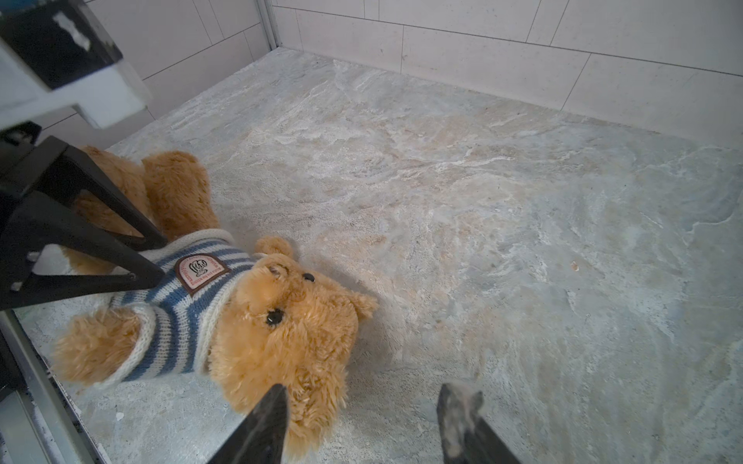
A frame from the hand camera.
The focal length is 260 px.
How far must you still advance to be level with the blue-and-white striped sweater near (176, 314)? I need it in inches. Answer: 3.5
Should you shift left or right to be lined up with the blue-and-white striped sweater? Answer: left
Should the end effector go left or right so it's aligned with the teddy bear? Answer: left
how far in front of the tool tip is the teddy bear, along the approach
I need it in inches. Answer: 3.3
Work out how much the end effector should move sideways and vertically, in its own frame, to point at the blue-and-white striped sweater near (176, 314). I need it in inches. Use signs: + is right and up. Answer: [-5.1, -1.4]
